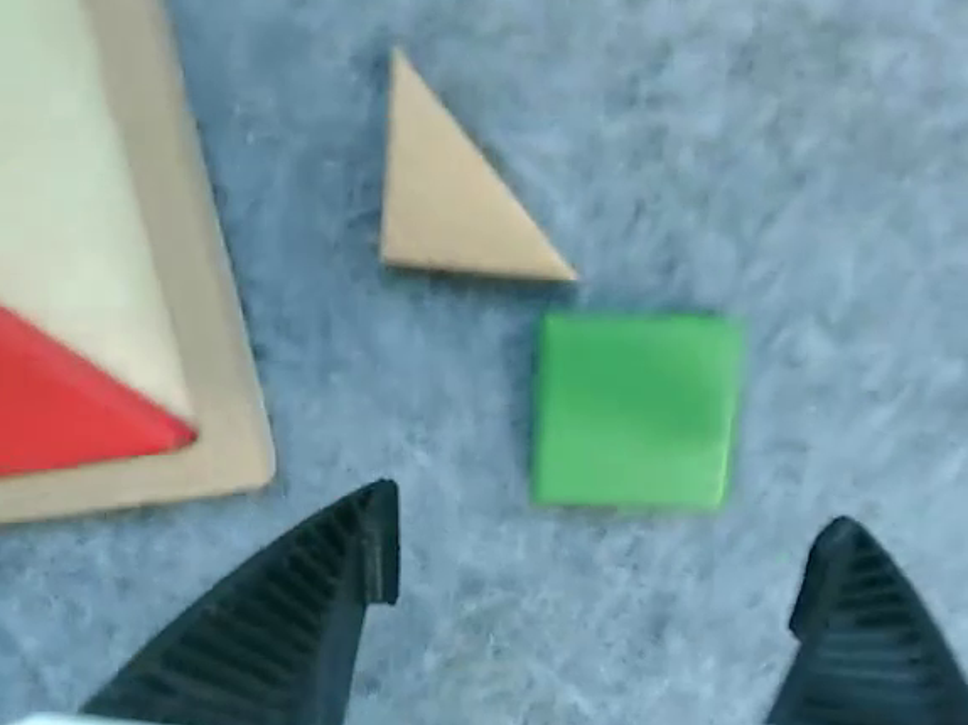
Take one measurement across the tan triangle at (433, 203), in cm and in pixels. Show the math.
Physical size ≈ 2.3 cm
Endpoints: (379, 246), (487, 162)
Apparent size = √((487 - 379)² + (246 - 162)²) = 137 px
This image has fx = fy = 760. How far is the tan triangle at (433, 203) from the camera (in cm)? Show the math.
Depth = focal length · physical size / apparent size = 760 · 2.3 / 137 = 12.8 cm
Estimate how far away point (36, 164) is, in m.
0.135
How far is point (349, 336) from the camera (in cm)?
14.4
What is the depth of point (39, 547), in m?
0.160
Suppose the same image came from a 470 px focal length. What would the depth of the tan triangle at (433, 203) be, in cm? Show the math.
Depth = focal length · physical size / apparent size = 470 · 2.3 / 137 = 7.9 cm
